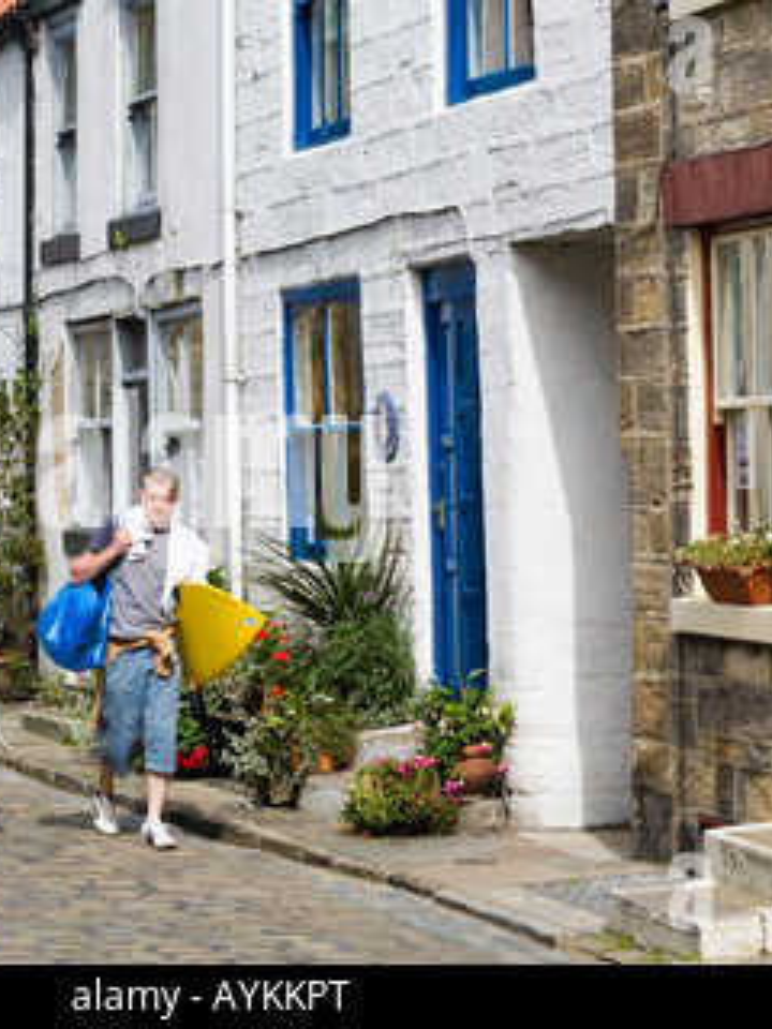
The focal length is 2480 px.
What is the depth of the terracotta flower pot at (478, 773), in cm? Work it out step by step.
Edges: (478, 743), (478, 796)
Physical size ≈ 26.6 cm
Apparent size = 796 − 743 = 53 px
Distance from the camera = focal length × physical size / apparent size = 2480 × 26.6 / 53 = 1244.7 cm
